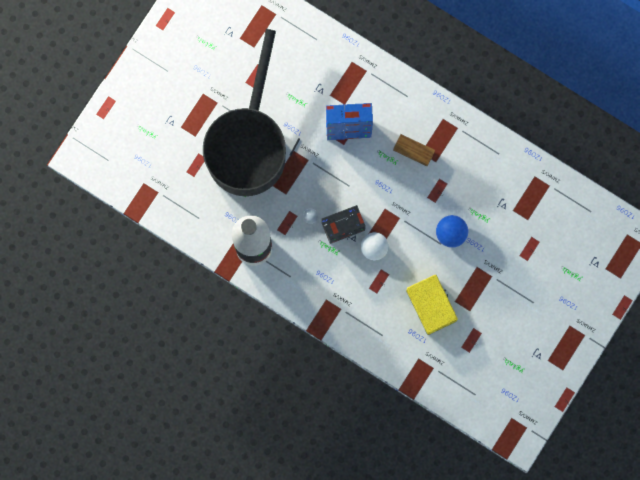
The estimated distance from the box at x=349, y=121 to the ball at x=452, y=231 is 1.0 feet.
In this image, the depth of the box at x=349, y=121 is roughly 13.8 feet.
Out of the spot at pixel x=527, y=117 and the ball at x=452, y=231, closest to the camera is the ball at x=452, y=231.
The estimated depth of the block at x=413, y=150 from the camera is 14.2 feet.
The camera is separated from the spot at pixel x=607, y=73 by 15.7 feet.
